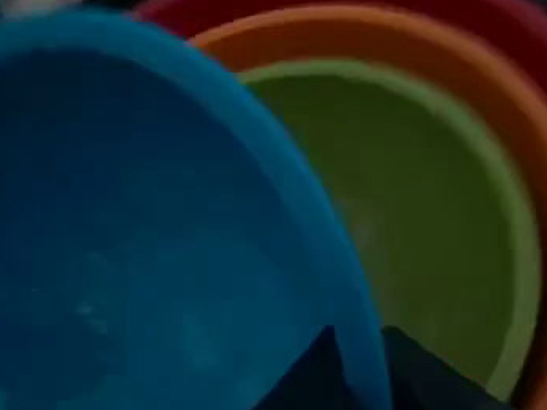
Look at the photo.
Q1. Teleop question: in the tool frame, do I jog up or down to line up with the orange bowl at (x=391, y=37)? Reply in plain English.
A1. You'd move up.

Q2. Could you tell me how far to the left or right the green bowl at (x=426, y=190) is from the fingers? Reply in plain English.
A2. Probably 3.3 centimeters right.

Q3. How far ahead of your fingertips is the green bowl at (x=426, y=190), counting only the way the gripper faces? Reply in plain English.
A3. 9.7 centimeters forward.

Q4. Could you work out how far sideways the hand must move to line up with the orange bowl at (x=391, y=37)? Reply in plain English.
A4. Best guess: 2.1 centimeters right.

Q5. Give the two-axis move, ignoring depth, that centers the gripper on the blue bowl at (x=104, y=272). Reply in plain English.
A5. Translate 7.0 centimeters left and 0.1 centimeters up.

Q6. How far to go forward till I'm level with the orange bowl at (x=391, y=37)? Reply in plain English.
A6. 12.4 centimeters forward.

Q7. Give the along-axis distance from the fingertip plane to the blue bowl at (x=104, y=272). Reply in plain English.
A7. The blue bowl at (x=104, y=272) is 3.9 centimeters ahead.

